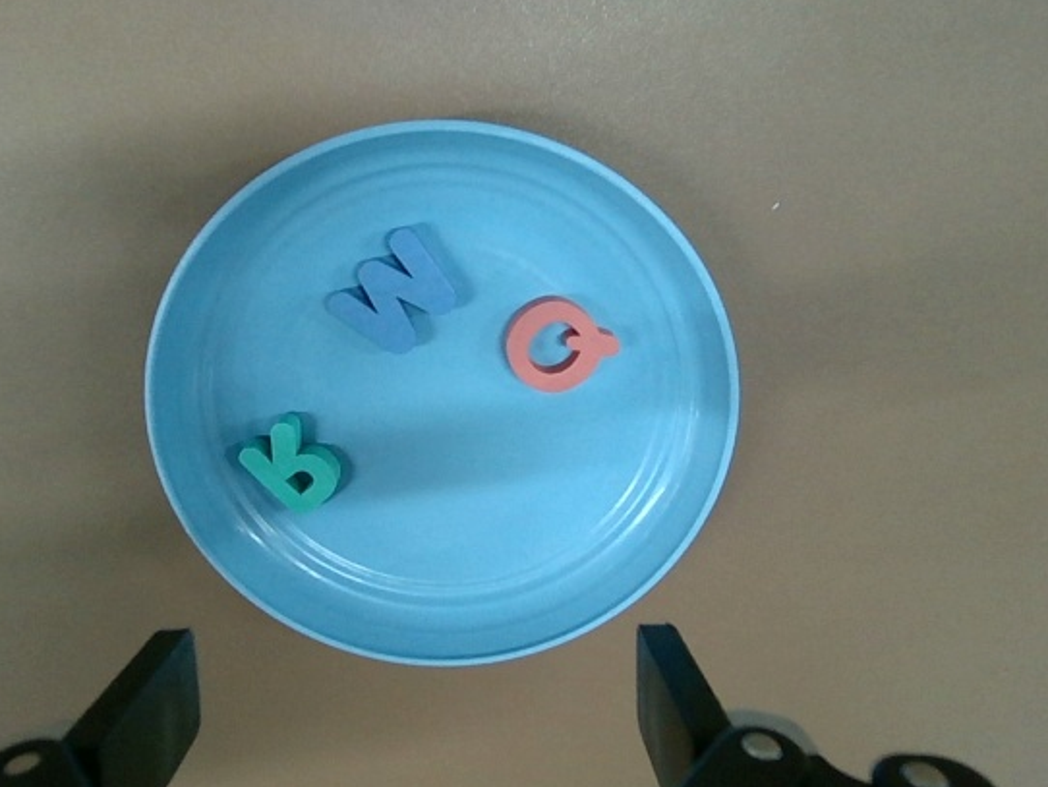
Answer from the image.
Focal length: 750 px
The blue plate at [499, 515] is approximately 194 mm in width.
